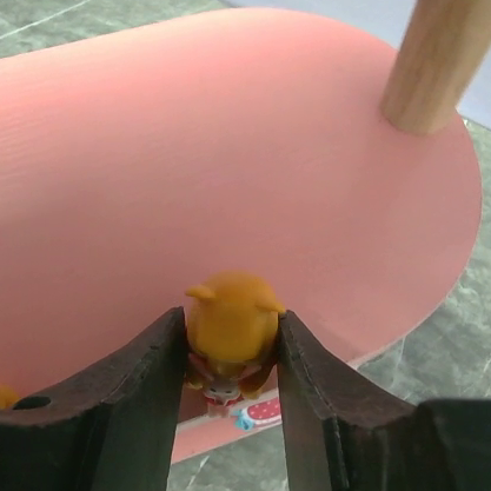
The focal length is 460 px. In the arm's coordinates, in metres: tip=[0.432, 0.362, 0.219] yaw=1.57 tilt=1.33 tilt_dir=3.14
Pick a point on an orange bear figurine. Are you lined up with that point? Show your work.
Orange bear figurine: pixel (236, 309)
Going straight down, the gripper lands at: (230, 319)
Offset right in the picture ≈ 0.002 m
Offset up in the picture ≈ -0.006 m (measured parallel to the ground, though from here the point appears above the landing spot)
Picture right, in the arm's axes = (cos(yaw), sin(yaw)) = (cos(1.57), sin(1.57)) = (0.001, 1.000)
Picture up, in the arm's axes = (-sin(yaw), cos(yaw)) = (-1.000, 0.001)
Move = offset right × picture right + offset up × picture up = 0.002 × (0.001, 1.000) + (-0.006) × (-1.000, 0.001) = (0.006, 0.002) m
Goal = tip + move = (0.432, 0.362) + (0.006, 0.002) = (0.438, 0.364) m
Length of the move = √(0.006² + 0.002²) = 0.006 m
Lined up (within 0.02 m)? 0.006 < 0.02, so yes
